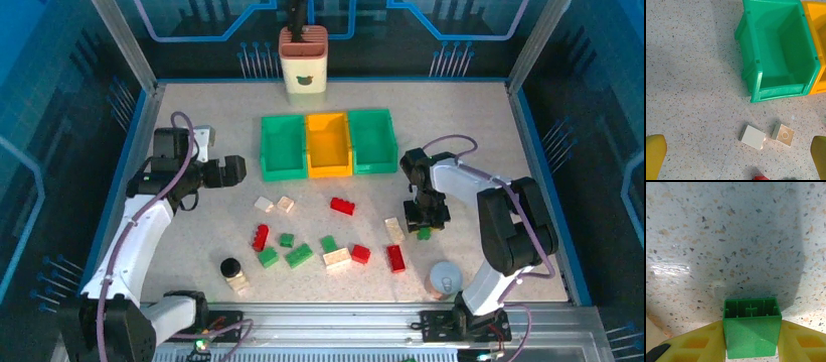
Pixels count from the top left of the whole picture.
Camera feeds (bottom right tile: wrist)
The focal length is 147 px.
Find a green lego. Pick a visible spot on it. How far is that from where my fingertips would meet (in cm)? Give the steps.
Where the fingertips would meet: pixel (751, 328), depth ≈ 9.3 cm
Green lego: pixel (751, 326), depth ≈ 7.8 cm
Ahead = object depth − fingertip depth = 7.8 − 9.3 = -1.5 cm
Right of the fingertips ≈ 0.0 cm
Down from the fingertips ≈ -0.7 cm
Total distance = √(ahead² + right² + down²) = √((-1.5)² + 0.0² + (-0.7)²) = 1.7 cm
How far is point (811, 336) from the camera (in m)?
0.070
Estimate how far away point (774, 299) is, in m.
0.087
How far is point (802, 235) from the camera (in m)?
0.070
